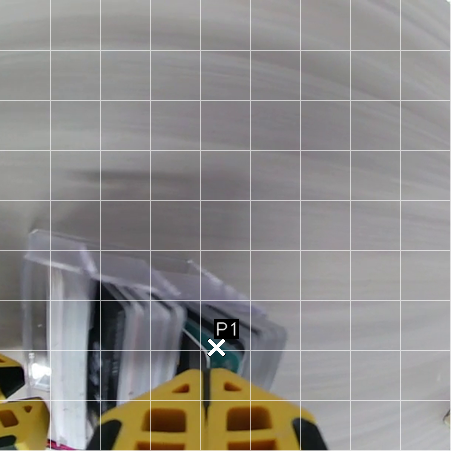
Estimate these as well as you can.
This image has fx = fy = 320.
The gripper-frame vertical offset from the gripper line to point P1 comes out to 5 millimetres up.
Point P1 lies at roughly 98 millimetres from the camera.
